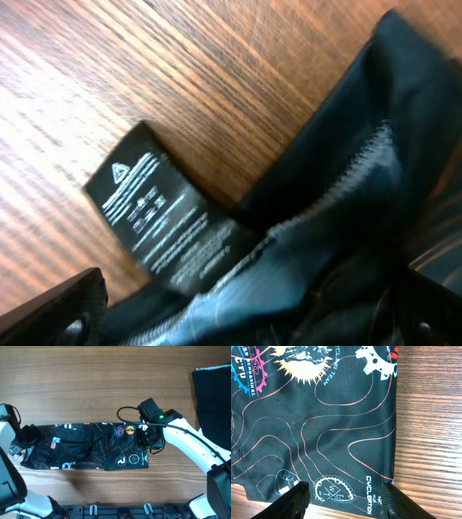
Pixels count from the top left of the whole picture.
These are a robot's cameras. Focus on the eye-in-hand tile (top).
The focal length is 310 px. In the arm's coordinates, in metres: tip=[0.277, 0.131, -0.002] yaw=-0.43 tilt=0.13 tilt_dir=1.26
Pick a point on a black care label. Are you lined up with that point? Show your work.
Black care label: at (161, 221)
Where the gripper would land: (250, 274)
Offset right in the picture ≈ -0.029 m
Offset up in the picture ≈ 0.017 m
Picture right, in the arm's axes = (cos(yaw), sin(yaw)) = (cos(-0.43), sin(-0.43)) = (0.909, -0.417)
Picture up, in the arm's axes = (-sin(yaw), cos(yaw)) = (0.417, 0.909)
Move = offset right × picture right + offset up × picture up = -0.029 × (0.909, -0.417) + 0.017 × (0.417, 0.909) = (-0.019, 0.028) m
Target = tip + move = (0.277, 0.131) + (-0.019, 0.028) = (0.258, 0.159) m
Distance to move = √((-0.019)² + 0.028²) = 0.034 m
Lined up (within 0.02 m)? 0.034 ≥ 0.02, so no
